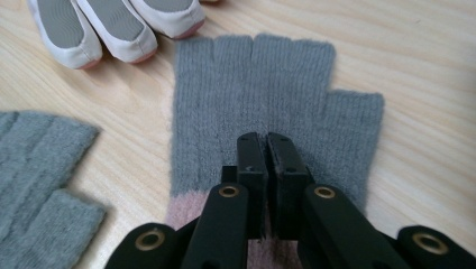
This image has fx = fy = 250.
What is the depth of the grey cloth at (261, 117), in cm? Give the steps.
Real size ≈ 10.7 cm
Opposite edges: (174, 112), (378, 125)
Size in the image = √((378 − 174)² + (125 − 112)²) = 204 px
Distance = focal length × real size ÷ size in the image = 250 × 10.7 ÷ 204 = 13.1 cm
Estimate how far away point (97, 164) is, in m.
0.131
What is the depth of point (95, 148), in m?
0.134
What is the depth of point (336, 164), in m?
0.100
